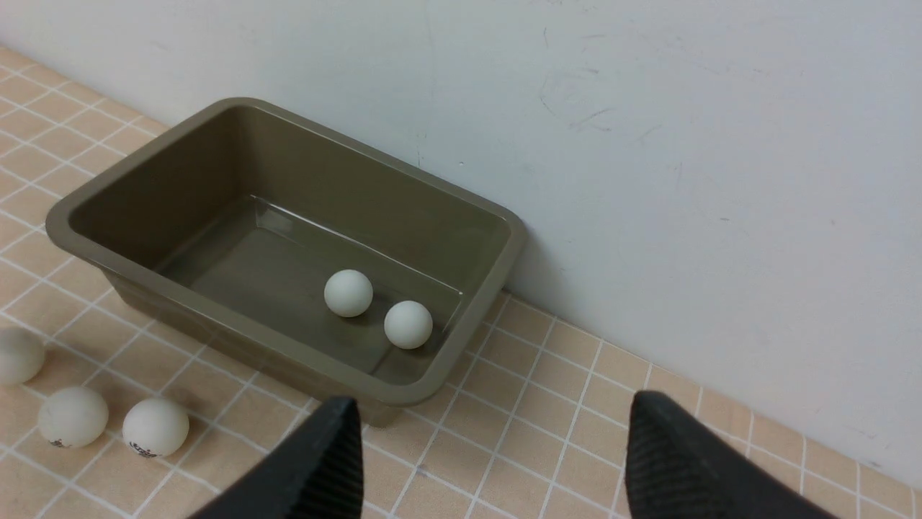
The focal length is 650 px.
The ball located at (408, 319) measures 4.0 cm across.
